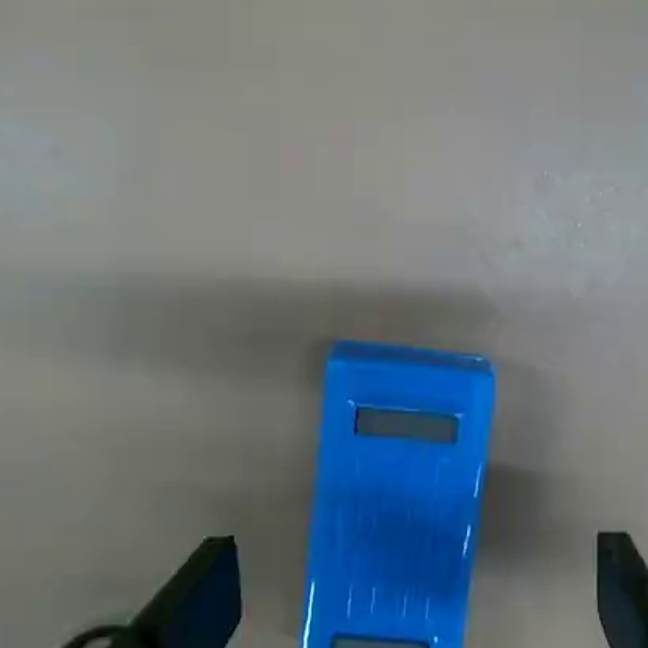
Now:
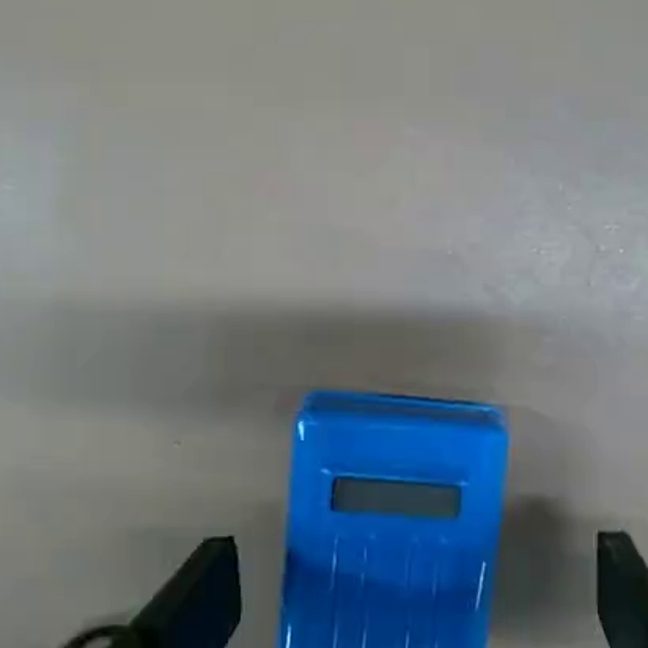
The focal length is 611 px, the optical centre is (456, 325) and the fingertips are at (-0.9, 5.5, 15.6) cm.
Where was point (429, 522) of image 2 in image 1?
[432, 446]
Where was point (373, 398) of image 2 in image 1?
[387, 347]
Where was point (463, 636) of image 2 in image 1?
[455, 551]
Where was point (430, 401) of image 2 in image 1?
[433, 351]
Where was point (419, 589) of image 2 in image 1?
[421, 505]
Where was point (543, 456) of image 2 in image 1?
[528, 416]
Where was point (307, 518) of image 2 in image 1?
[335, 441]
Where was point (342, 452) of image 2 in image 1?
[363, 387]
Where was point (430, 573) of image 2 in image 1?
[431, 490]
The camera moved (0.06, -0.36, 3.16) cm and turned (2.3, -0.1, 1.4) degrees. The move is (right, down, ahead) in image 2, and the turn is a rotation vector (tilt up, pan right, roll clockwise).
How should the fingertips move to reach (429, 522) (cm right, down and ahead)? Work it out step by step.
In image 1: (432, 446)
Lens distortion: small
Without the rotation = (432, 446) rotated by (-2.3, 0.1, -1.4) degrees = (436, 472)
Shift in y = 472 − 522 = -50 px
Pixels from centre = 472 − 325 = 147 px
Depth = (focal length × move down − pixels from centre × move ahead) / shift = (611 × (-0.36) − 147 × 3.16) / (-50) = (-219.96 − 464.52) / (-50) = -684.48 / (-50) = 13.7 cm
Right of the camera = (x − centre x) × depth / focal length = (429 − 456) × 13.7 / 611 = -0.6 cm
Down from the camera = (y − centre y) × depth / focal length = (522 − 325) × 13.7 / 611 = 4.4 cm
Offset = (right, down, depth) − fingertips = (-0.6, 4.4, 13.7) − (-0.9, 5.5, 15.6) = (0.3, -1.1, -1.9) cm
Between the fingers? maybe
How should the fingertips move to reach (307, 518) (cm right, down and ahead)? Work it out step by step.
In image 1: (335, 441)
Lens distortion: small
Without the rotation = (335, 441) rotated by (-2.3, 0.1, -1.4) degrees = (338, 470)
Shift in y = 470 − 518 = -48 px
Pixels from centre = 470 − 325 = 145 px
Depth = (focal length × move down − pixels from centre × move ahead) / shift = (611 × (-0.36) − 145 × 3.16) / (-48) = (-219.96 − 458.2) / (-48) = -678.16 / (-48) = 14.1 cm
Right of the camera = (x − centre x) × depth / focal length = (307 − 456) × 14.1 / 611 = -3.4 cm
Down from the camera = (y − centre y) × depth / focal length = (518 − 325) × 14.1 / 611 = 4.5 cm
Offset = (right, down, depth) − fingertips = (-3.4, 4.5, 14.1) − (-0.9, 5.5, 15.6) = (-2.5, -1.0, -1.5) cm
Between the fingers? maybe
